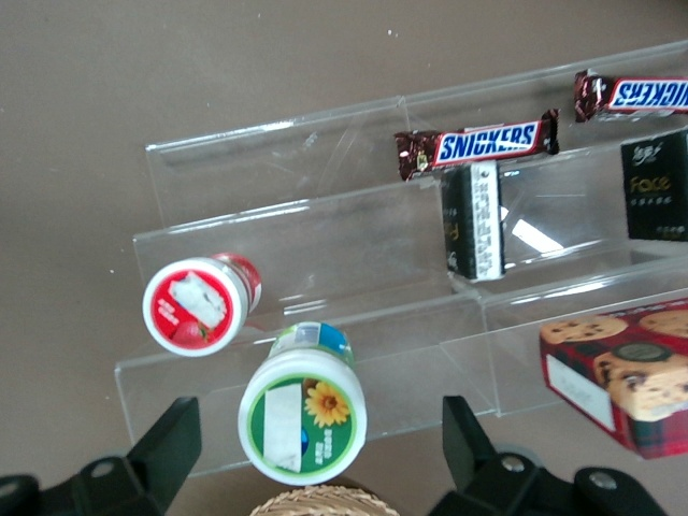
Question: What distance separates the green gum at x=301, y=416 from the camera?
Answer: 0.171 meters.

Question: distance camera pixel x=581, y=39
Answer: 0.396 meters.

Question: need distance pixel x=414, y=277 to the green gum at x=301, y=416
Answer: 0.180 meters.

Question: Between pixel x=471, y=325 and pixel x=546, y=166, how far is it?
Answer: 0.168 meters.

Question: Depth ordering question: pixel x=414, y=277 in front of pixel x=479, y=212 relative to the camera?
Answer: No.

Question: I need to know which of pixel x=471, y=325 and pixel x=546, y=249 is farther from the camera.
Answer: Pixel x=546, y=249.

